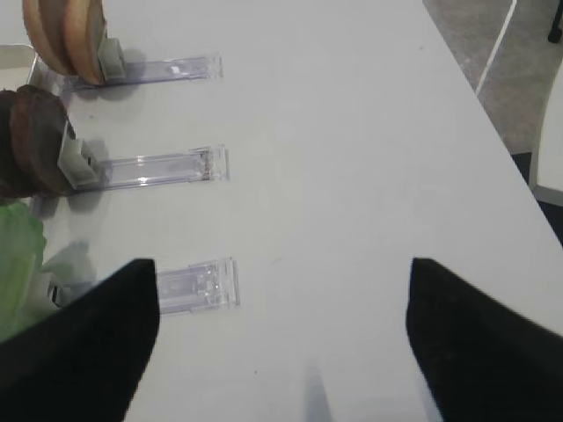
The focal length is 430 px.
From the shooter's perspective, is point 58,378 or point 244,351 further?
point 244,351

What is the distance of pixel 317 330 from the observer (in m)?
0.32

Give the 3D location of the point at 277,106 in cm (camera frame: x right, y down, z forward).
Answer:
(-0.7, -9.8, 46.2)

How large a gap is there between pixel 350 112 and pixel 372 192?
107 millimetres

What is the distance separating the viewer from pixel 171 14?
0.57 metres

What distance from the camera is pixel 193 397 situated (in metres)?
0.29

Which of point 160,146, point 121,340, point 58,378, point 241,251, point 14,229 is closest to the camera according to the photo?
point 58,378

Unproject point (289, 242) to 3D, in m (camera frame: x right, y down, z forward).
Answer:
(0.005, 0.038, 0.364)

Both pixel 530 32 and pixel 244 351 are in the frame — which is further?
pixel 530 32

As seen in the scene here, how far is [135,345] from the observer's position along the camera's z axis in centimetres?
10.5

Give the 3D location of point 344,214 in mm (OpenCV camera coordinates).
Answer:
(53, 15, 380)

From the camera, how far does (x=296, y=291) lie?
33.8 centimetres

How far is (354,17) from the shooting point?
55.8 cm

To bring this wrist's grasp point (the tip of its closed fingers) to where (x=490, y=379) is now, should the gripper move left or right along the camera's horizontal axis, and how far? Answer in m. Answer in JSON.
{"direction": "right", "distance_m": 0.038}

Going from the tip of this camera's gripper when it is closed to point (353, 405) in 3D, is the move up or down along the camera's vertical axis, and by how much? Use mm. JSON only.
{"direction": "down", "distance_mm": 115}

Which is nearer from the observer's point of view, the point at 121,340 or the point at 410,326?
the point at 121,340

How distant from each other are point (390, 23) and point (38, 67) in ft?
1.37

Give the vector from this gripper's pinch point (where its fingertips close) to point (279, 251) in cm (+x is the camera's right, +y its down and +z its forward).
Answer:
(-0.4, 2.0, 23.7)

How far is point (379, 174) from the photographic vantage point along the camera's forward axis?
0.41 meters

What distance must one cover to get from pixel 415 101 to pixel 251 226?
0.756ft

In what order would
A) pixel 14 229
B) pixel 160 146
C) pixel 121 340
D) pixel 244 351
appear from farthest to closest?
pixel 160 146, pixel 244 351, pixel 14 229, pixel 121 340

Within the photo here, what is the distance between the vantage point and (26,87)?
13.55 inches

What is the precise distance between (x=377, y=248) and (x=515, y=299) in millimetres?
109

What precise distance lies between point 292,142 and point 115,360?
351 millimetres

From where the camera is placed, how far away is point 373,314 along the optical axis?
1.070 ft

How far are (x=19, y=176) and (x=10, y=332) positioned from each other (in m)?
0.14

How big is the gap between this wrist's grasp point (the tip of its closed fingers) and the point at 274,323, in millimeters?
213
